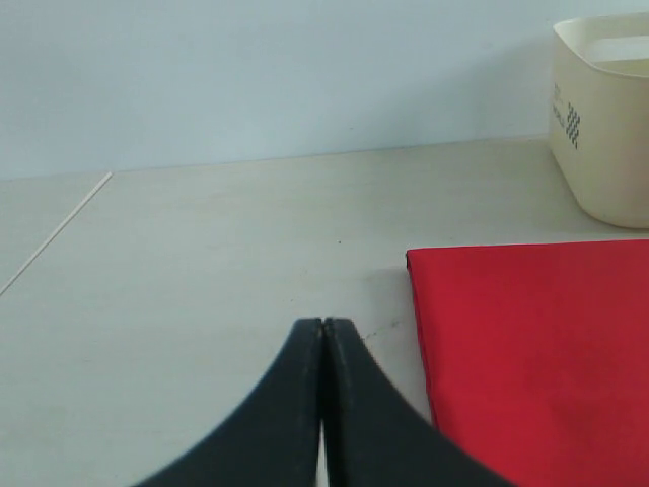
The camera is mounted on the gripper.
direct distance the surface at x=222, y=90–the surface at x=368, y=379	0.62 m
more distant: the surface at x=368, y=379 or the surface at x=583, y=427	the surface at x=583, y=427
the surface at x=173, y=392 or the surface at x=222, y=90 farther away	the surface at x=222, y=90
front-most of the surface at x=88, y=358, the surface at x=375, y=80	the surface at x=88, y=358
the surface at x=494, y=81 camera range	0.63 m
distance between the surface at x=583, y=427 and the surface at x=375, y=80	0.47 m
